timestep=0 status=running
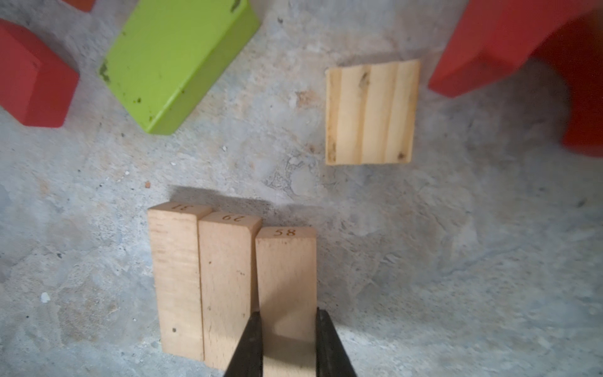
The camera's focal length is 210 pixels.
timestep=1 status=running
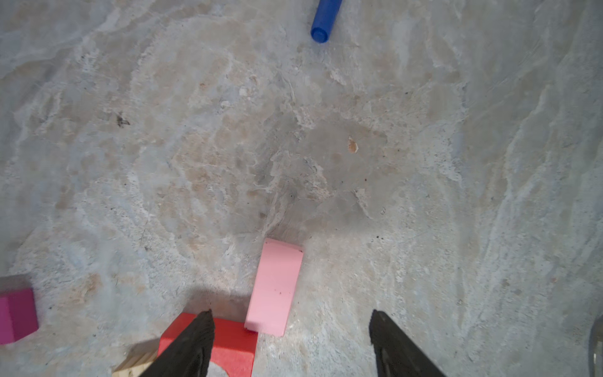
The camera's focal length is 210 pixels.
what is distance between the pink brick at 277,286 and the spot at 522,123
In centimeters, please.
23.5 centimeters
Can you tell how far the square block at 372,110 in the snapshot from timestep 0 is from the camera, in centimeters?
7.1 centimeters
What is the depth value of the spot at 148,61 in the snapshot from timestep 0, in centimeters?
8.0 centimeters
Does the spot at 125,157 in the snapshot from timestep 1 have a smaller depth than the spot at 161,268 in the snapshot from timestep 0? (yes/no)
no
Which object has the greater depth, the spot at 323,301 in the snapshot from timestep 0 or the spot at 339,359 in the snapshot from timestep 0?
the spot at 323,301 in the snapshot from timestep 0
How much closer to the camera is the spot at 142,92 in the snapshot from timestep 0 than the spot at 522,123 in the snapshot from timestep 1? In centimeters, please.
9.2 centimeters
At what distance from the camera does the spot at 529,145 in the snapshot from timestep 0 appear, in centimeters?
7.8 centimeters
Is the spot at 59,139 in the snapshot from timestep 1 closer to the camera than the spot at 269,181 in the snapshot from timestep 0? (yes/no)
no
